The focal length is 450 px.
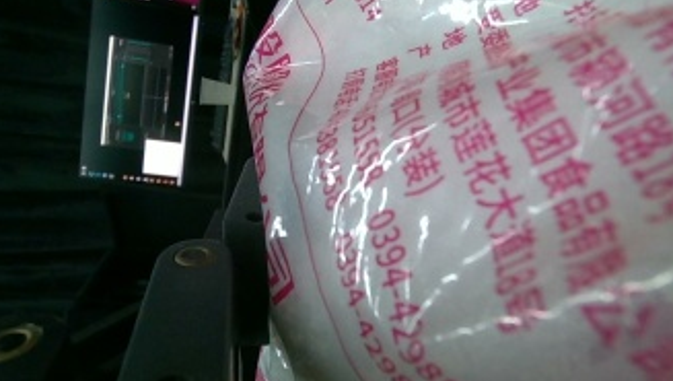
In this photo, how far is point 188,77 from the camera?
5.479 feet

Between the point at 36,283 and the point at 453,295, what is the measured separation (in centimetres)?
234.4

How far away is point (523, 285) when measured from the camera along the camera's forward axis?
6.1 centimetres

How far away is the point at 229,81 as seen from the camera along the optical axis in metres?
1.353

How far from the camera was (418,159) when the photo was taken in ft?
0.231

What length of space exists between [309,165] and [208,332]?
1.35 inches

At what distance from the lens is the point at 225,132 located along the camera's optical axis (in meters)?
1.489

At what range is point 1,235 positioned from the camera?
1874 millimetres

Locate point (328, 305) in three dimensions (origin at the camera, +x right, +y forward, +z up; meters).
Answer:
(-0.001, 0.076, -0.019)

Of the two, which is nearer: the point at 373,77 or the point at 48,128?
the point at 373,77

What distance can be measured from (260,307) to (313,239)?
1.7 centimetres

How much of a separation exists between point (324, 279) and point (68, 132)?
2.125 meters

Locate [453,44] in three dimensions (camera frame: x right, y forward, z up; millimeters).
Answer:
(21, 82, 27)

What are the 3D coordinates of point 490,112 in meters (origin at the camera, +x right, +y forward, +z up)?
(0.023, 0.067, 0.012)

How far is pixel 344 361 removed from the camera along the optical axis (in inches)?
2.96

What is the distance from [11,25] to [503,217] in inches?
88.10

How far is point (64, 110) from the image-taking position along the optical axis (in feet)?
6.022

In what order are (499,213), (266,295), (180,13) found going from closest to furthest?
(499,213), (266,295), (180,13)

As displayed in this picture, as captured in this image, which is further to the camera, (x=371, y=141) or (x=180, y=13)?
(x=180, y=13)

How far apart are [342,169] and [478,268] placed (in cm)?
2.8

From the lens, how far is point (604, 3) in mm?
68

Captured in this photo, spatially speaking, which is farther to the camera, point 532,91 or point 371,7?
point 371,7

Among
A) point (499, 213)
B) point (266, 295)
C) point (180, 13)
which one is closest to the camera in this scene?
point (499, 213)
